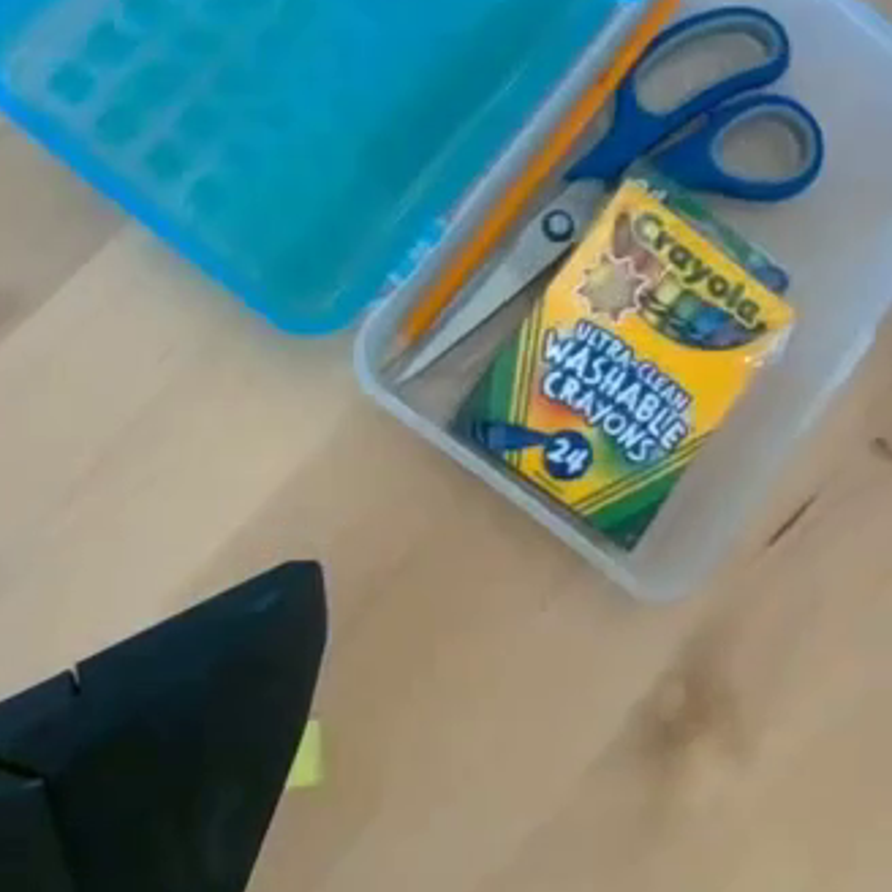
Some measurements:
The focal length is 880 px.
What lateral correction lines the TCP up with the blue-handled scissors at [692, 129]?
right by 3.9 cm
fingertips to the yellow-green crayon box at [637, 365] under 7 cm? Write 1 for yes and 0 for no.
0
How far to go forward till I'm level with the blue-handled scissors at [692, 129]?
25.0 cm
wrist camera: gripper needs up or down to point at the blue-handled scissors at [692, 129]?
up
